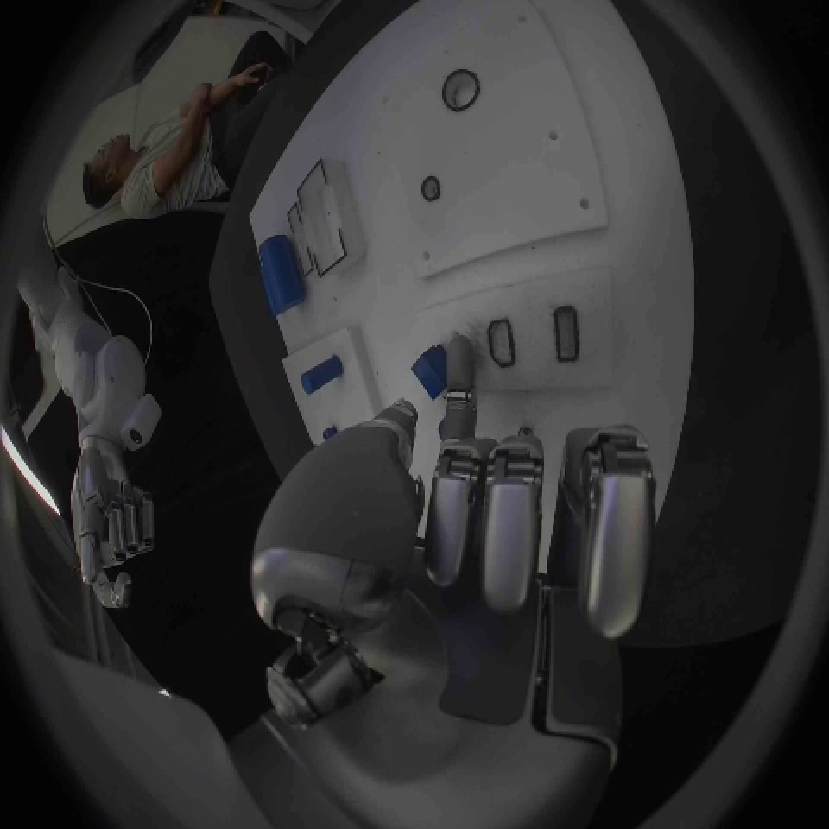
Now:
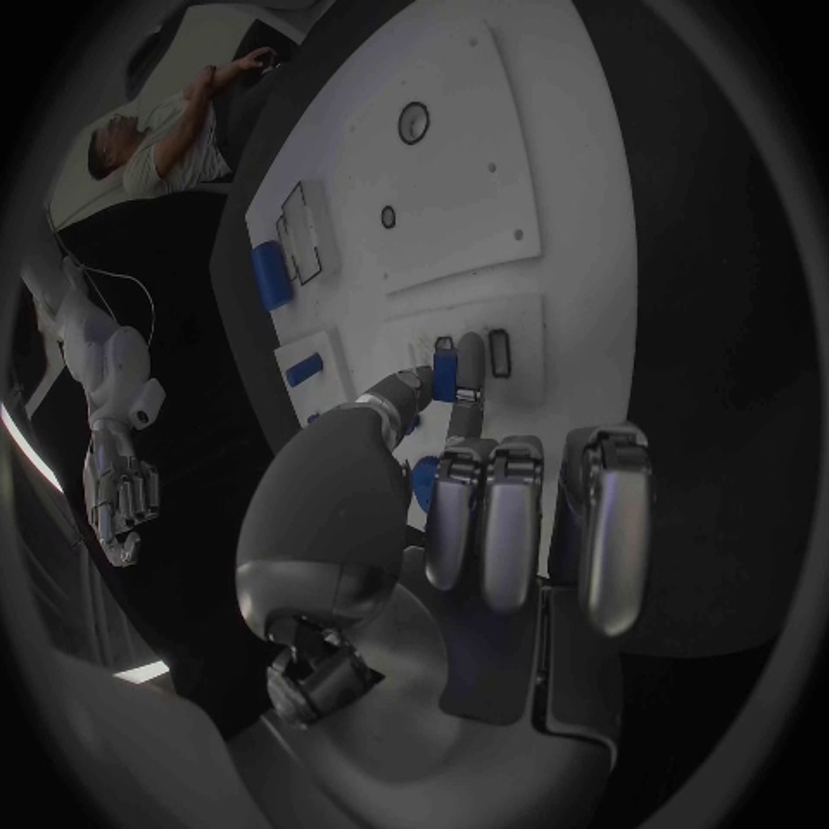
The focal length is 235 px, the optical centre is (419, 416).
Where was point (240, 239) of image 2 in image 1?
[243, 244]
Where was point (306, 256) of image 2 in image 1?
[325, 244]
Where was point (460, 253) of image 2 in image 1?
[520, 223]
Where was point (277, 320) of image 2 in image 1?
[284, 325]
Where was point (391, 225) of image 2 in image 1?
[434, 197]
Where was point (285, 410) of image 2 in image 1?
[293, 428]
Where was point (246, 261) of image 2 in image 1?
[250, 265]
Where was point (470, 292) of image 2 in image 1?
[528, 269]
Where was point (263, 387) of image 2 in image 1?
[268, 405]
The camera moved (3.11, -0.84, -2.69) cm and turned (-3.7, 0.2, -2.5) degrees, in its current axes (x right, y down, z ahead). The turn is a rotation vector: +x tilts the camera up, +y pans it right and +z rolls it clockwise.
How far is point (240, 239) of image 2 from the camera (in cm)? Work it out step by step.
Match in image 1: (243, 244)
Lens distortion: too large to triangulate
Depth ≈ 28.2 cm
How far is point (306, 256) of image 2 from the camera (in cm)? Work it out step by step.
Match in image 1: (325, 244)
Lens distortion: too large to triangulate
Depth ≈ 17.2 cm
